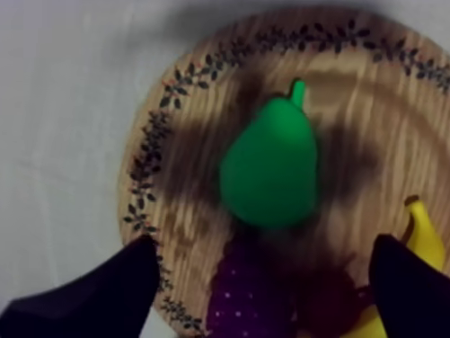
- Jaw opening for the pear at [269, 167]?
(A) 106 millimetres
(B) 54 millimetres
- (B)
- how long is the pear at [269, 167]
(A) 77 millimetres
(B) 45 millimetres
(C) 133 millimetres
- (A)
- Please tell me the depth of the pear at [269, 167] as seen from the camera.
(A) 202 millimetres
(B) 345 millimetres
(C) 588 millimetres
- (A)
